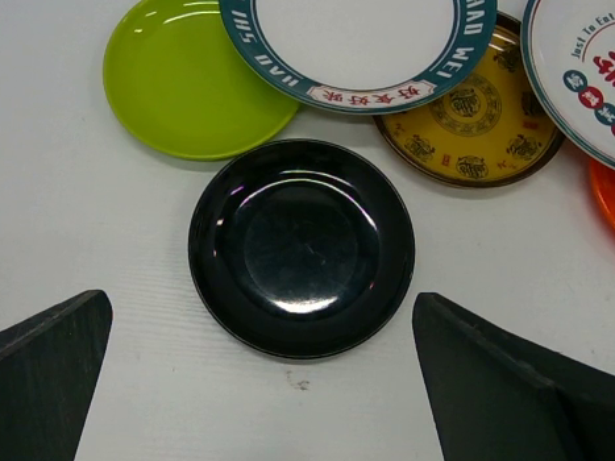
Locate a black plate and estimate the distance from the camera (centimetres).

303,249, 35.0 centimeters

